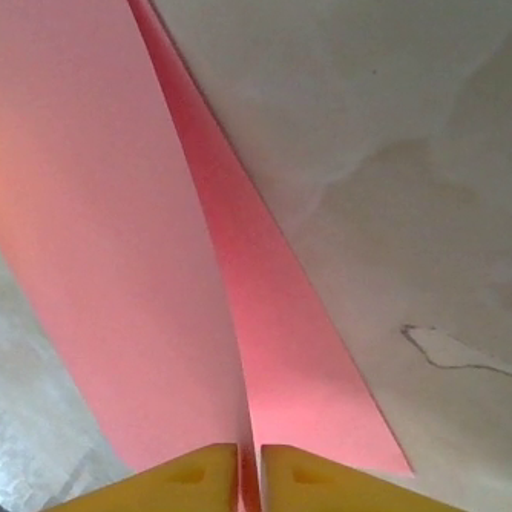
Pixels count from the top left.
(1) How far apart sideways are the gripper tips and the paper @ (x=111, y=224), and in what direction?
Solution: Left by 27mm.
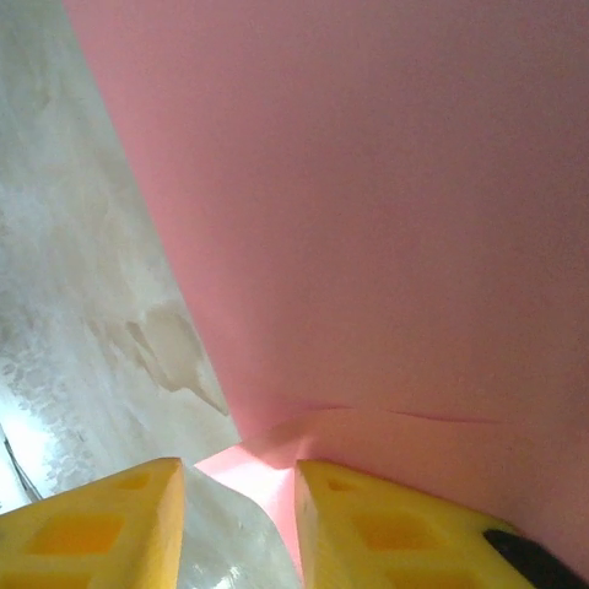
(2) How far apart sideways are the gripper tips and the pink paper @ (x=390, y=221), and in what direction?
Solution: Right by 18mm.
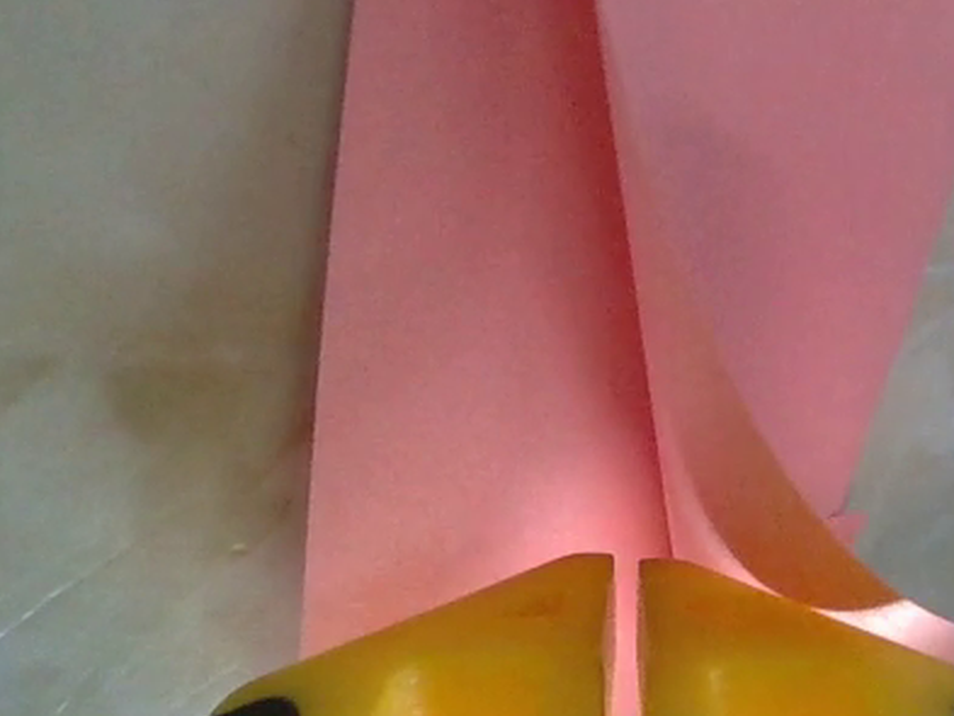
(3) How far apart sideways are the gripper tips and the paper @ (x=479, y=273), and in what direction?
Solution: Left by 13mm.
